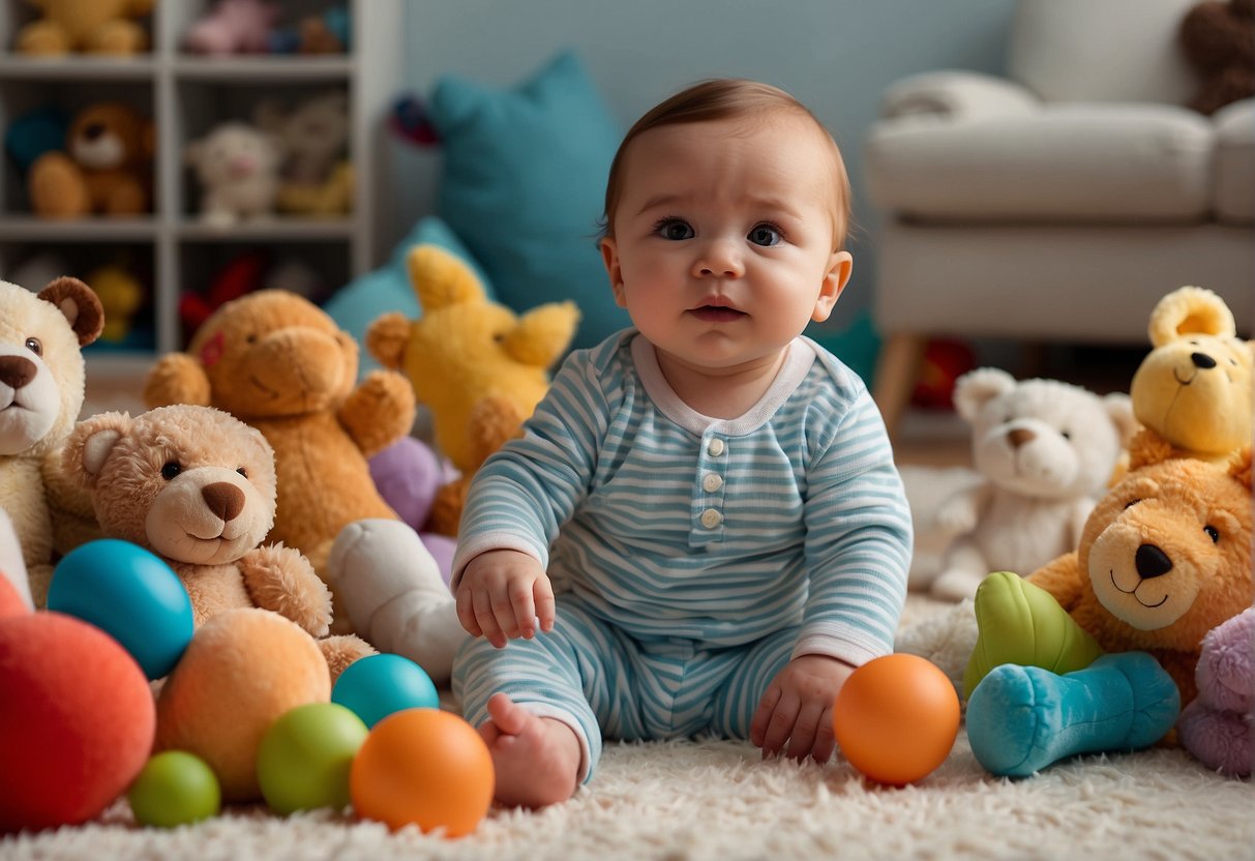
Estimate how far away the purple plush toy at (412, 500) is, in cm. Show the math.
Endpoints: (369, 461), (451, 570)
True span ≈ 12.7 cm
Span in pixels = √((451 - 369)² + (570 - 461)²) = 136 px
Focal length ≈ 1340 px
Distance from the camera = focal length × true span / span in pixels = 1340 × 12.7 / 136 = 125.1 cm
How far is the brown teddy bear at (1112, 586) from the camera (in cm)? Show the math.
Endpoints: (967, 736), (1251, 464)
True span ≈ 24.2 cm
Span in pixels = √((1251 - 967)² + (736 - 464)²) = 393 px
Distance from the camera = focal length × true span / span in pixels = 1340 × 24.2 / 393 = 82.5 cm
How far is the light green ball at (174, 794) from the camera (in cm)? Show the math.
Endpoints: (128, 793), (221, 793)
True span ≈ 4.4 cm
Span in pixels = 221 - 128 = 93 px
Distance from the camera = focal length × true span / span in pixels = 1340 × 4.4 / 93 = 63.4 cm
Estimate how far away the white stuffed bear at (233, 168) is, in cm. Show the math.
Endpoints: (231, 121), (231, 226)
True span ≈ 22.5 cm
Span in pixels = 226 - 121 = 105 px
Distance from the camera = focal length × true span / span in pixels = 1340 × 22.5 / 105 = 287.1 cm
